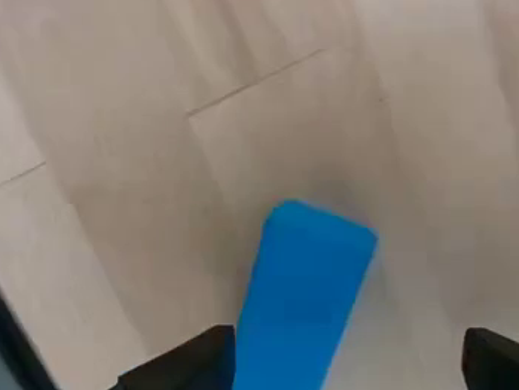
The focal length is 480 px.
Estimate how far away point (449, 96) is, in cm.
9.6
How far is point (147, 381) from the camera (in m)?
0.074
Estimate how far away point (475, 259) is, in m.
0.106
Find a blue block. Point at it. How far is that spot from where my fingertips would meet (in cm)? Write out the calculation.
Where the fingertips would meet: pixel (356, 342), depth ~ 10.9 cm
Blue block: pixel (296, 337), depth ~ 11.3 cm
Ahead = object depth - fingertip depth = 11.3 - 10.9 = 0.4 cm
Right of the fingertips ~ -1.4 cm
Down from the fingertips ~ 0.0 cm
Total distance = sqrt(ahead**2 + right**2 + down**2) = sqrt(0.4**2 + (-1.4)**2 + 0.0**2) = 1.5 cm
